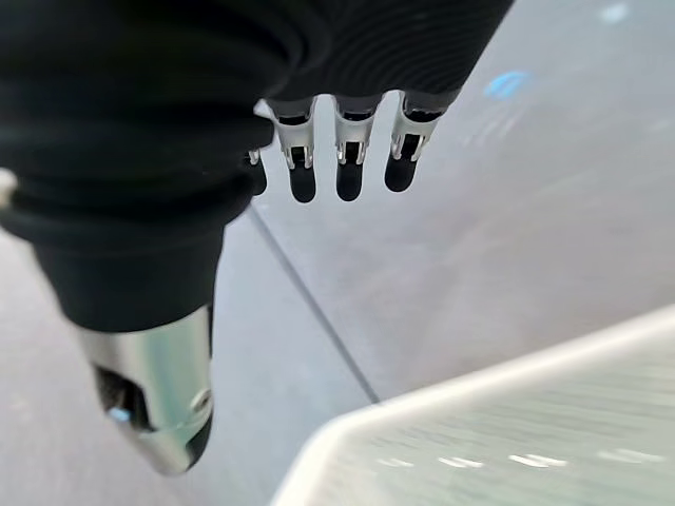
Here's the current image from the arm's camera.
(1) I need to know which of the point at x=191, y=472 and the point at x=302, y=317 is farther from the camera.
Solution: The point at x=191, y=472.
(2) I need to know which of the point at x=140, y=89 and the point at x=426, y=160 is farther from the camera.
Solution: The point at x=426, y=160.
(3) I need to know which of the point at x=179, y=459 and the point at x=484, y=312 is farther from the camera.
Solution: The point at x=484, y=312.
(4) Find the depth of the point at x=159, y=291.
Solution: 0.063 m.
